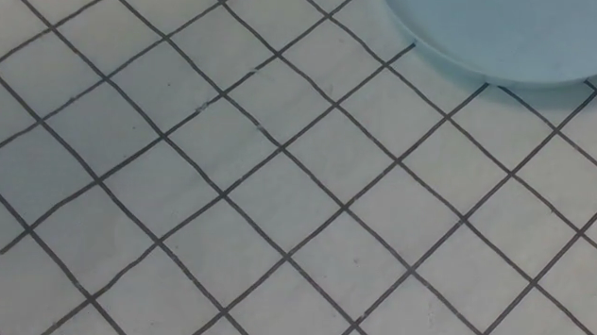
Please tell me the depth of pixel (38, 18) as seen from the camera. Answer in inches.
The depth is 20 inches.

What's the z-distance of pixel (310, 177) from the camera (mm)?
Estimated at 456 millimeters.

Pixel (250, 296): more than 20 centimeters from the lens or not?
Yes.

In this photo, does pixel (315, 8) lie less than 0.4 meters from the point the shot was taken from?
No.

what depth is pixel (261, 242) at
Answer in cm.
That's 44 centimeters.

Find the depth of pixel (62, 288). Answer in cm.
43 centimeters or so.

